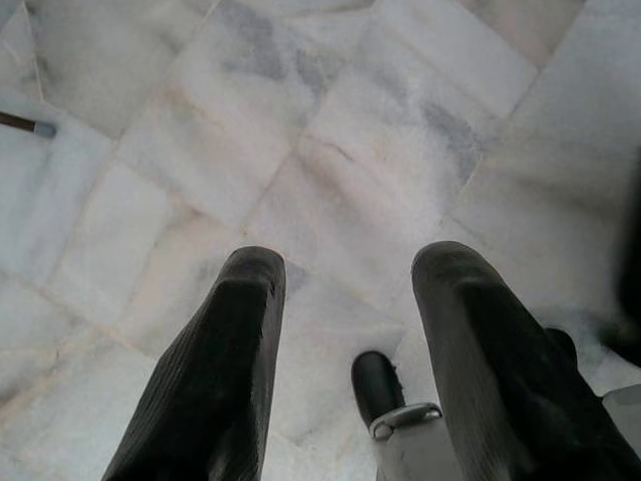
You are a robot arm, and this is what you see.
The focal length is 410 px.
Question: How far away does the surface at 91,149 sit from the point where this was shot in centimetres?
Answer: 72.3

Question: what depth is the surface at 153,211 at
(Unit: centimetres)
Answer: 70.0

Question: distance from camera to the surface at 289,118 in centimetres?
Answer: 70.3

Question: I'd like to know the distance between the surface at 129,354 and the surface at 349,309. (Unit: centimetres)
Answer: 37.2

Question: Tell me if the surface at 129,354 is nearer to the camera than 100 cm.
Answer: Yes.

